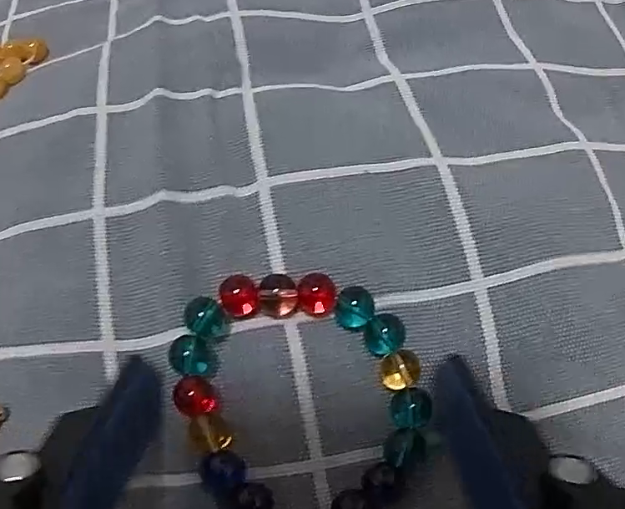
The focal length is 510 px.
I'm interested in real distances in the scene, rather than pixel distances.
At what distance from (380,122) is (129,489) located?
0.387 ft

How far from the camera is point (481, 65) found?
0.156m

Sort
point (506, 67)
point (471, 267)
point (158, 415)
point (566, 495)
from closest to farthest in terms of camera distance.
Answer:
1. point (566, 495)
2. point (158, 415)
3. point (471, 267)
4. point (506, 67)

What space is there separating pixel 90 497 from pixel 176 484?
0.034m

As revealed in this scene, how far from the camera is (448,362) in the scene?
10.8 cm

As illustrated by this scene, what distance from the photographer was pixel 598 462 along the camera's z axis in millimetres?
102

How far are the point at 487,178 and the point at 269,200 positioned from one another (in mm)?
61

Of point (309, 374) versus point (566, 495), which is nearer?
point (566, 495)

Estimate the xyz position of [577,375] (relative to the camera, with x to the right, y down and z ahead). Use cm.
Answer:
(6.5, 3.0, 11.2)

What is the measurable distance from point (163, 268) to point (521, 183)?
0.100 m

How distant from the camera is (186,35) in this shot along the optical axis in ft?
0.530

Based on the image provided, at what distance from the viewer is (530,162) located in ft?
0.458

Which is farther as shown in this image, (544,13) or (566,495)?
(544,13)

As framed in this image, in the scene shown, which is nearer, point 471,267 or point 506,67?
point 471,267

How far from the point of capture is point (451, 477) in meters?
0.107

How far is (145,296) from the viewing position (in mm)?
123

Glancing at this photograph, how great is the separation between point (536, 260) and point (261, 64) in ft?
0.333

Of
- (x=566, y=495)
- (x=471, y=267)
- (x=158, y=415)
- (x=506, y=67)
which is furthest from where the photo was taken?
(x=506, y=67)

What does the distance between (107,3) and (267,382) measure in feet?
0.511

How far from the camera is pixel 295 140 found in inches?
5.61

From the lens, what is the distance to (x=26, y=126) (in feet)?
0.480

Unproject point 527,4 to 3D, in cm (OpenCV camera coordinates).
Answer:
(8.3, -9.5, 16.9)

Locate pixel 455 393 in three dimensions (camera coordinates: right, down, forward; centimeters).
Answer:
(2.9, 2.8, 10.0)
